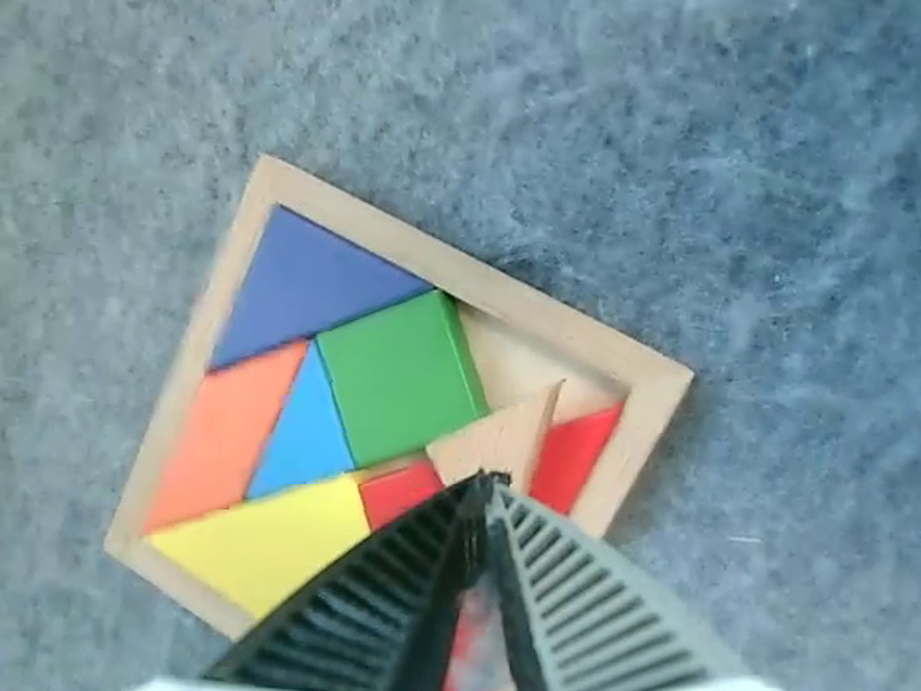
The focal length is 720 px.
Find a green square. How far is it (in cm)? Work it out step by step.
Pixel: (405, 381)
Opposite edges: (381, 310), (425, 445)
Apparent span = √((425 − 381)² + (445 − 310)²) = 142 px
Physical span ≈ 3.4 cm
Depth = focal length × physical span ÷ apparent span = 720 × 3.4 ÷ 142 = 17.2 cm
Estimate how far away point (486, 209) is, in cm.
17.3
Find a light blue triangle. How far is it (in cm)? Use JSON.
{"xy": [306, 449], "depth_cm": 18.2}
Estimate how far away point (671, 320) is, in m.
0.162
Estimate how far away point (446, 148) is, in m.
0.174
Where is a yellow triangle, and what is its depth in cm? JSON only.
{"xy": [260, 548], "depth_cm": 18.9}
